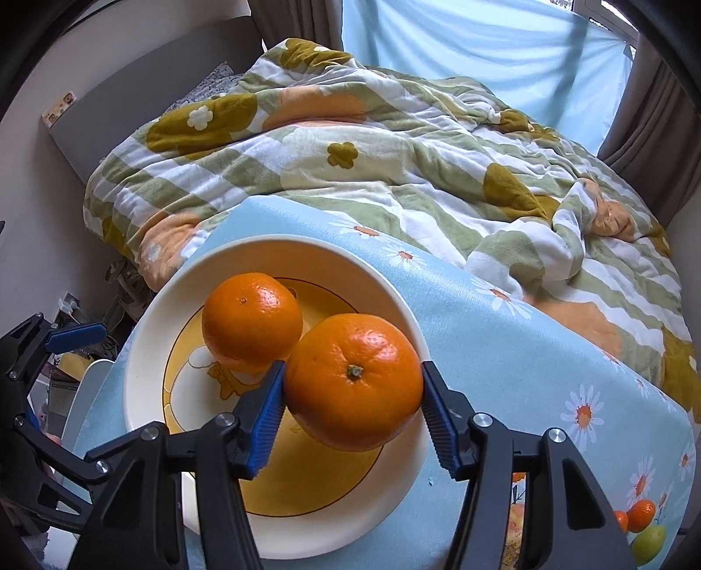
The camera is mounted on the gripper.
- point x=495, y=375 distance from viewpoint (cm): 16.0
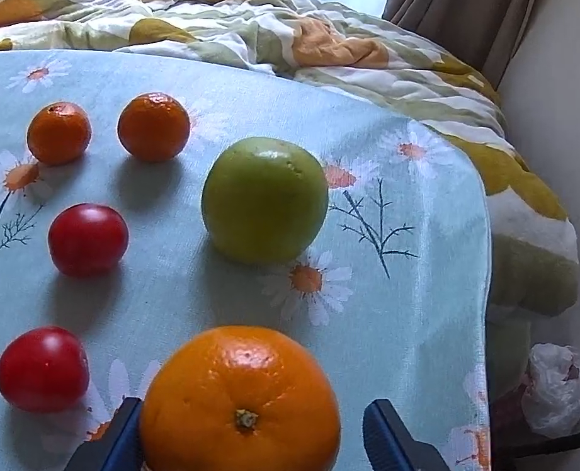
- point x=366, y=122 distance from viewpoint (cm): 26.8
